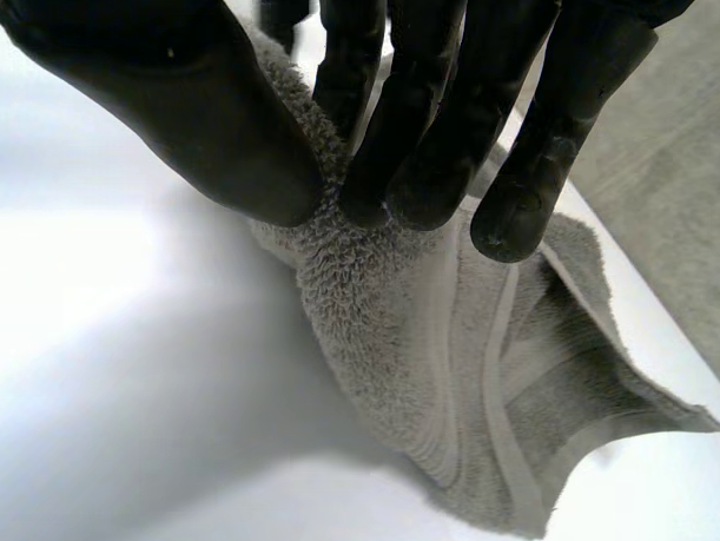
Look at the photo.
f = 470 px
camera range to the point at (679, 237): 62 cm.
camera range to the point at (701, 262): 60 cm.
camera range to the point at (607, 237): 67 cm.
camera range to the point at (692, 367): 58 cm.
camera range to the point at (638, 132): 64 cm.
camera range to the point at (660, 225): 63 cm.
